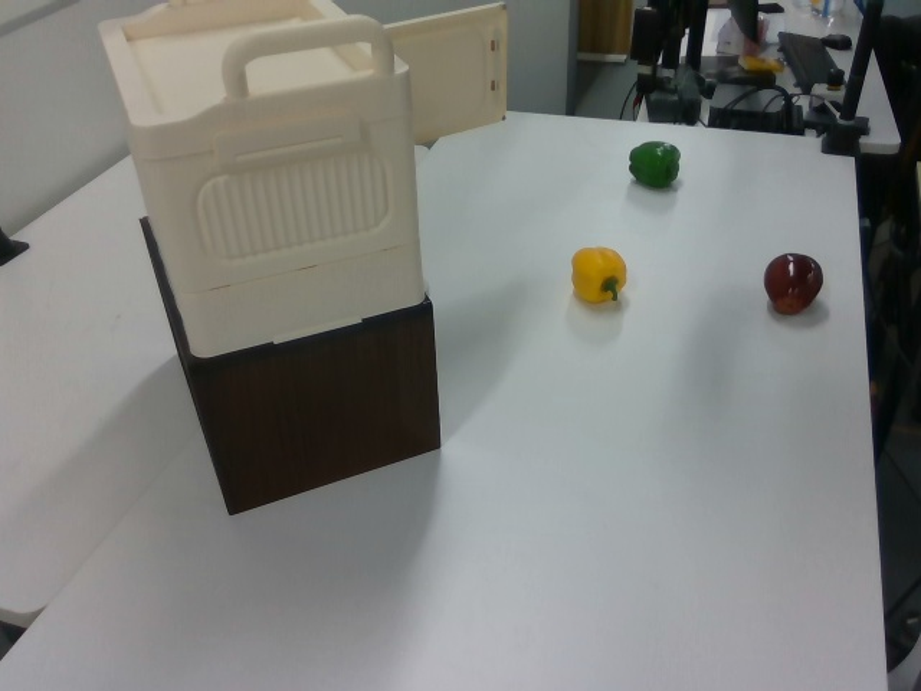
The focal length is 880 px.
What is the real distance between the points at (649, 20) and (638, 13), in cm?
1.6
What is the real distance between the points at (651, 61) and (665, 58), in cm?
12.2
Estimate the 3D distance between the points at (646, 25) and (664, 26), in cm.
4.4
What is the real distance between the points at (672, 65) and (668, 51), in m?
0.02
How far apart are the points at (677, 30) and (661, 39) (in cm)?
9.0
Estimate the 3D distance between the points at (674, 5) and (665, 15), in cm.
3.0
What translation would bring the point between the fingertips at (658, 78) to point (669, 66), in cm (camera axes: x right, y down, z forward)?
2.2, -2.4, 2.9
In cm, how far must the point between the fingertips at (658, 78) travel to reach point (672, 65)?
4.4
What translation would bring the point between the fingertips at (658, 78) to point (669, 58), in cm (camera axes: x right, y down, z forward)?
2.0, -3.3, 2.3
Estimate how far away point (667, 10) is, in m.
1.04
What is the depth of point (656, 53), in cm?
105.1
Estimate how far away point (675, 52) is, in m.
1.14
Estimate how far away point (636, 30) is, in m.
1.03
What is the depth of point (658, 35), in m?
1.07
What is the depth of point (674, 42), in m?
1.13
